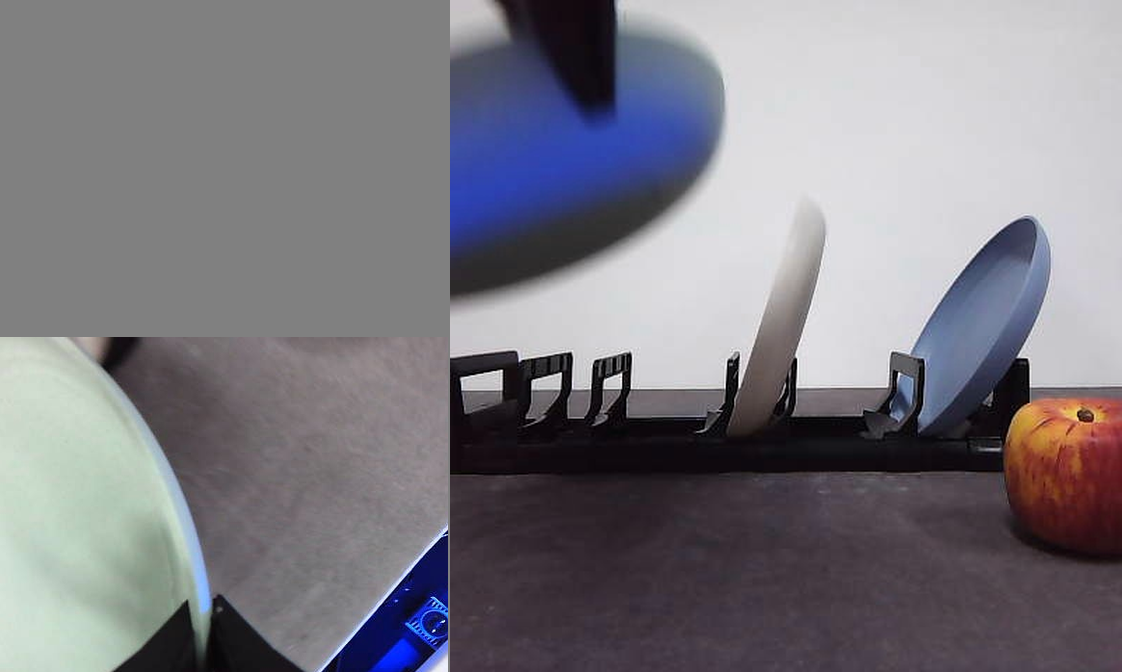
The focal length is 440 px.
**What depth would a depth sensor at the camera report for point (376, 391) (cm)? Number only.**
31.3

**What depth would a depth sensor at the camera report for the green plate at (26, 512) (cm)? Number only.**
18.6

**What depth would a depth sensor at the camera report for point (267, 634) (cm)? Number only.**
30.2

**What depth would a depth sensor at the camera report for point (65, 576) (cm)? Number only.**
18.2

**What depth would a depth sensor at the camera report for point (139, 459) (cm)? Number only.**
12.4

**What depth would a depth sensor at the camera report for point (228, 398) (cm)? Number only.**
34.1

